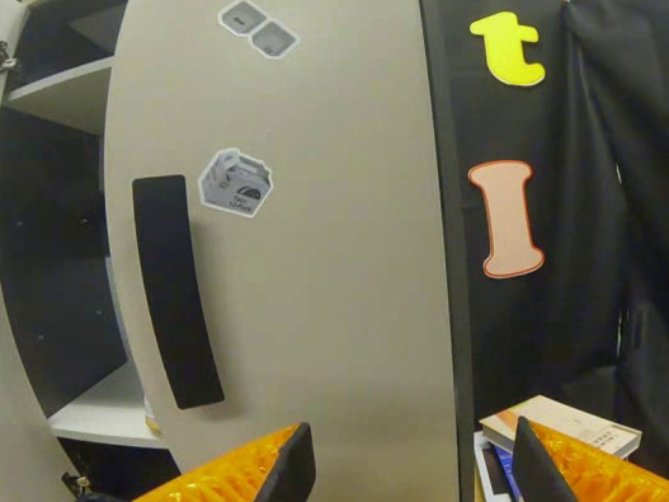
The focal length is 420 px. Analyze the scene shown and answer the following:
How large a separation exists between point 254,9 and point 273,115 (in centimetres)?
11.2

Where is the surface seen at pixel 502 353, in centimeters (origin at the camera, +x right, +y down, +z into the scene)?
(40.1, 28.7, 89.3)

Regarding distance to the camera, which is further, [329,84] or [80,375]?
[80,375]

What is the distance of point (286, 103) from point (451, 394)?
0.314 metres

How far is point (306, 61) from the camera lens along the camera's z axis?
0.958ft

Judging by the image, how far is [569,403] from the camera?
89.2 centimetres

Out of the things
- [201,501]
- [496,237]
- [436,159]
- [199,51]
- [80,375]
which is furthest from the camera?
[496,237]

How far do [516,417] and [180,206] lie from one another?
0.732 m

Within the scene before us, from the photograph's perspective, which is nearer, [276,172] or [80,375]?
[276,172]

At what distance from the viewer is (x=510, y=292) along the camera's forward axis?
0.893 meters

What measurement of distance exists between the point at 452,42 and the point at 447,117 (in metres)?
0.772

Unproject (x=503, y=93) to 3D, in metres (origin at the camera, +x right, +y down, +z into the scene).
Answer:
(0.410, -0.462, 0.892)

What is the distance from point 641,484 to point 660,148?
0.945 meters

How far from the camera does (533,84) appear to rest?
2.944 feet

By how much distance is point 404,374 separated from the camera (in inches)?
12.86

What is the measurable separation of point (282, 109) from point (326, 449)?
0.319 m

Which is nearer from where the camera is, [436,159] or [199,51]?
[199,51]

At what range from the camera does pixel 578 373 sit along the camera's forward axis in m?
0.894

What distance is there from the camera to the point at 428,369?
1.085ft

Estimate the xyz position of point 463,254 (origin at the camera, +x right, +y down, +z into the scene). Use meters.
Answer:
(0.109, 0.003, 0.329)

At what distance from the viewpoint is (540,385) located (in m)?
0.904

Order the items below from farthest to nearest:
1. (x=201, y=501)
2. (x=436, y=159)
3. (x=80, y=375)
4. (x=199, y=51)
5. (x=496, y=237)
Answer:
(x=496, y=237) → (x=80, y=375) → (x=436, y=159) → (x=199, y=51) → (x=201, y=501)

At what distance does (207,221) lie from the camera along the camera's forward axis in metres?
0.282
